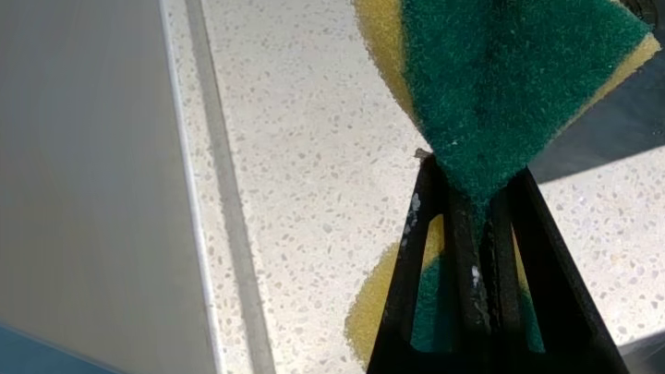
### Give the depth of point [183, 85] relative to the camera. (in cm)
The depth is 36.4 cm.

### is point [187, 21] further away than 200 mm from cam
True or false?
true

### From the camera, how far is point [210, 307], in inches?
Estimated at 11.8 in.

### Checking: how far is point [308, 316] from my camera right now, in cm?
32.5 cm from the camera.

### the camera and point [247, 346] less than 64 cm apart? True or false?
true

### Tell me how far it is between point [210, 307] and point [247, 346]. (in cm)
They're about 2.7 cm apart.

